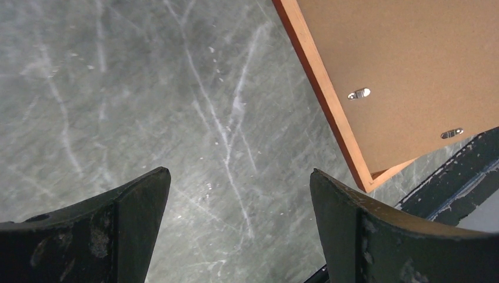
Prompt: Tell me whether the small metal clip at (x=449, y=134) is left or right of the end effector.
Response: right

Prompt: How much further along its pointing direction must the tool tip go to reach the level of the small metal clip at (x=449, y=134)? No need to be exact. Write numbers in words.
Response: one hundred sixteen millimetres

